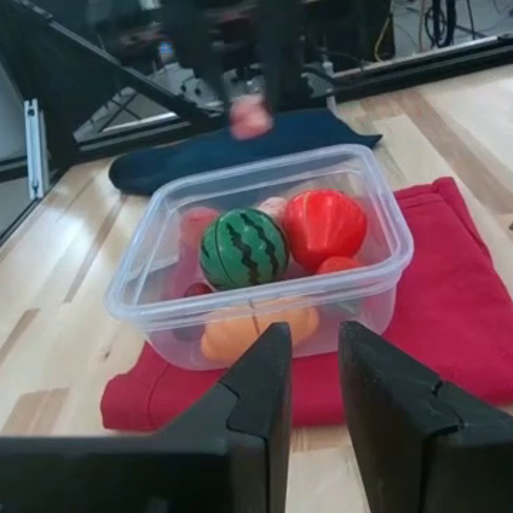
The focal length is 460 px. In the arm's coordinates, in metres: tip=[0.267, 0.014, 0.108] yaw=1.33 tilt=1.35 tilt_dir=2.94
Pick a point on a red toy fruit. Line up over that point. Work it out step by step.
Red toy fruit: pixel (324, 220)
Spot straight below the gripper: below the picture
Error right in the picture: about 0.012 m
Error up in the picture: about 0.195 m
Picture right, in the arm's axes = (cos(yaw), sin(yaw)) = (cos(1.33), sin(1.33)) = (0.238, 0.971)
Picture up, in the arm's axes = (-sin(yaw), cos(yaw)) = (-0.971, 0.238)
Move = error right * picture right + error up * picture up = 0.012 * (0.238, 0.971) + 0.195 * (-0.971, 0.238) = (-0.186, 0.058) m
New position = tip + move = (0.267, 0.014) + (-0.186, 0.058) = (0.081, 0.072) m
Distance to move = sqrt((-0.186)^2 + 0.058^2) = 0.195 m
Lined up already (within 0.02 m)? 0.195 >= 0.02, so no
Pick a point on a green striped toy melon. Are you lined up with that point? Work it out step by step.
Green striped toy melon: pixel (242, 244)
Spot straight below the gripper: below the picture
Error right in the picture: about -0.043 m
Error up in the picture: about 0.174 m
Picture right, in the arm's axes = (cos(yaw), sin(yaw)) = (cos(1.33), sin(1.33)) = (0.238, 0.971)
Picture up, in the arm's axes = (-sin(yaw), cos(yaw)) = (-0.971, 0.238)
Move = error right * picture right + error up * picture up = -0.043 * (0.238, 0.971) + 0.174 * (-0.971, 0.238) = (-0.179, 0.000) m
New position = tip + move = (0.267, 0.014) + (-0.179, 0.000) = (0.088, 0.014) m
Distance to move = sqrt((-0.179)^2 + 0.000^2) = 0.179 m
Lined up (within 0.02 m)? 0.179 >= 0.02, so no
